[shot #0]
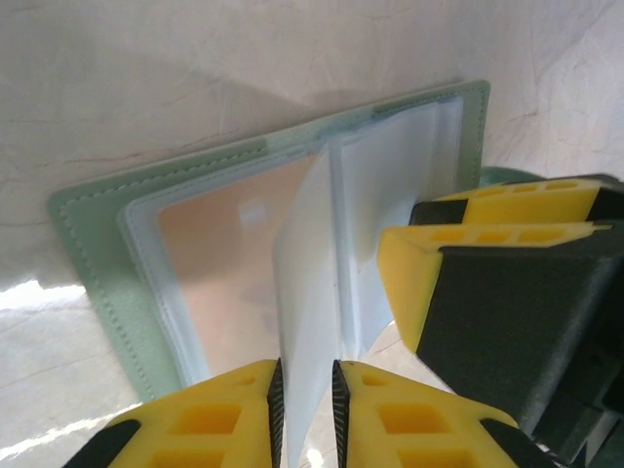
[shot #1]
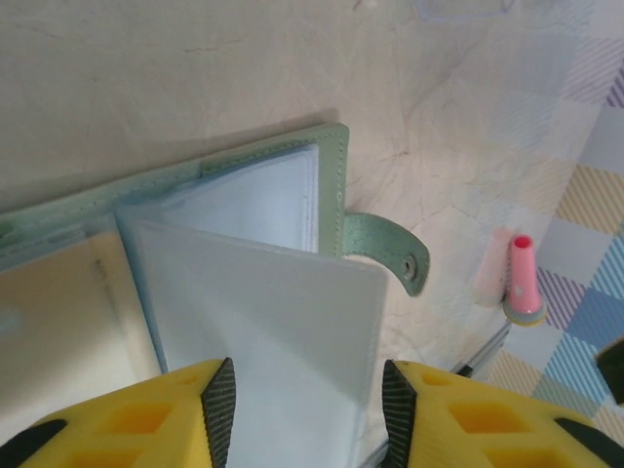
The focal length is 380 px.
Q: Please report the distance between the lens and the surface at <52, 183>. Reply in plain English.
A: That's 0.08 m.
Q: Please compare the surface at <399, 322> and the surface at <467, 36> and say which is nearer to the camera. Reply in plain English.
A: The surface at <467, 36> is in front.
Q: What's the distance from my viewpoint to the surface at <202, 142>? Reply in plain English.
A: Roughly 0.10 m from the viewpoint.
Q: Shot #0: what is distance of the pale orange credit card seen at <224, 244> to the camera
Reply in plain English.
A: It's 0.12 m away.
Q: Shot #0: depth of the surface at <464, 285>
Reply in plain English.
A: 0.10 m from the camera.
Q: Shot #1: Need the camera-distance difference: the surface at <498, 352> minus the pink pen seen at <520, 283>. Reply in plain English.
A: That's about 0.25 m.
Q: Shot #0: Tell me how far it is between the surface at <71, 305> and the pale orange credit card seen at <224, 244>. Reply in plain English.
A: My estimate is 0.04 m.
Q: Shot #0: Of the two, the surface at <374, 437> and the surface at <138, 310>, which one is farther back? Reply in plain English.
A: The surface at <138, 310> is further.
